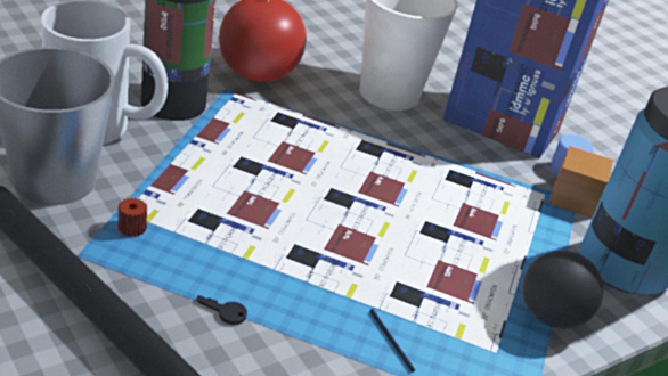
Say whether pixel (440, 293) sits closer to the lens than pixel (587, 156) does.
yes
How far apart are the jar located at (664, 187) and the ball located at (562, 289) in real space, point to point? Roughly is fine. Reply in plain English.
~104 millimetres
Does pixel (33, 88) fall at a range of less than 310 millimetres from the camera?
no
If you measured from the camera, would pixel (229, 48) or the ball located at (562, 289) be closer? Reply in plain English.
Looks like the ball located at (562, 289).
